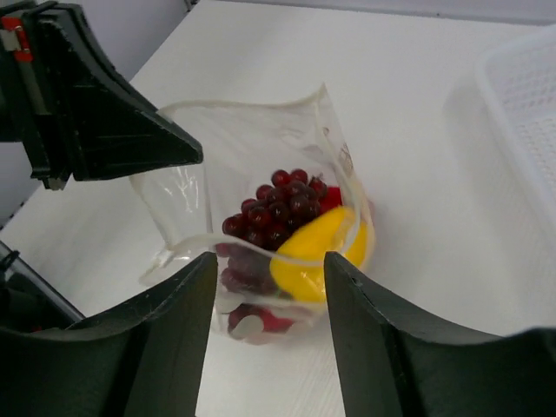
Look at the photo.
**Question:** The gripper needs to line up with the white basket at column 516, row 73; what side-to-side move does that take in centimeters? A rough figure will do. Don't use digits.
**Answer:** Right twenty-eight centimetres.

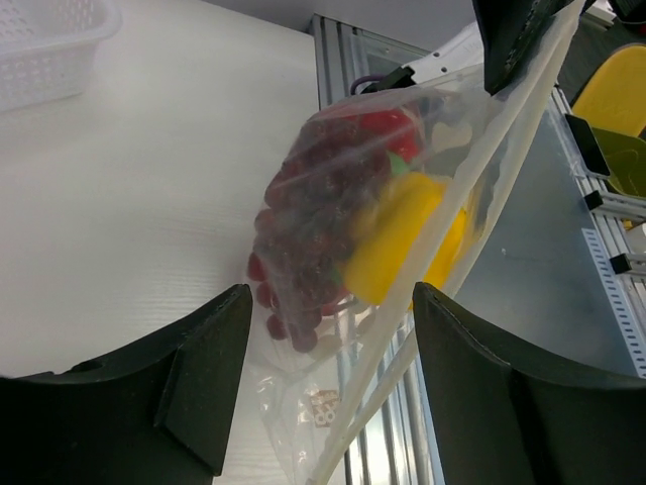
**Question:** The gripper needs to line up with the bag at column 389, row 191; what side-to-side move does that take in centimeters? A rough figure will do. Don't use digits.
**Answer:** Right three centimetres.

